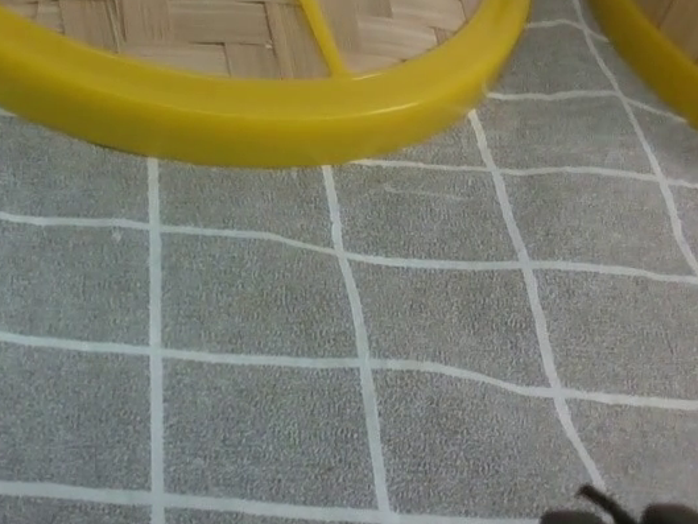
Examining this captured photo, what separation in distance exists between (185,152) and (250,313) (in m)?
0.05

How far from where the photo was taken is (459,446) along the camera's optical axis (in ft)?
0.87

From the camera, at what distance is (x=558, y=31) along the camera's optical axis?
15.96 inches

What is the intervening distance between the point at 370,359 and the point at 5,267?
0.281ft

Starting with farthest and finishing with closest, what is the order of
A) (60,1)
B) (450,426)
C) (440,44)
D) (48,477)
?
(440,44) > (60,1) > (450,426) > (48,477)

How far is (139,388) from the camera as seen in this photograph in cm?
24.9

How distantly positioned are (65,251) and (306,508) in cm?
8.3

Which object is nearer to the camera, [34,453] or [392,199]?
[34,453]

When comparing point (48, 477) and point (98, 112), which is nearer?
point (48, 477)

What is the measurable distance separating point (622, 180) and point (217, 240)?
127 mm

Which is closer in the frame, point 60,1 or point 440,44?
point 60,1

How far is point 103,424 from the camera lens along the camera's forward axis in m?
0.24

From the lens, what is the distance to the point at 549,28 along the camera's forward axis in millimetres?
405

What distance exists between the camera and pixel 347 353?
275 millimetres

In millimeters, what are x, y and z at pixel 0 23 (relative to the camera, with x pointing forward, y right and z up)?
(296, -88, 61)

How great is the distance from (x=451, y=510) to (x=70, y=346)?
0.09 meters

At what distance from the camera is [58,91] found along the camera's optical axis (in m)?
0.29

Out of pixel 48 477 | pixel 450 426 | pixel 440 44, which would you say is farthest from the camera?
pixel 440 44

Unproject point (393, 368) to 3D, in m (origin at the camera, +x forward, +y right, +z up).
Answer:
(0.276, 0.010, -0.024)

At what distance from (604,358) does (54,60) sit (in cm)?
15.3

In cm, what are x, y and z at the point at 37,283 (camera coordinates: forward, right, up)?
(26.2, -7.0, -0.5)

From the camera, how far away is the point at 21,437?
0.23 m

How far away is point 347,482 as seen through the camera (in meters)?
0.25
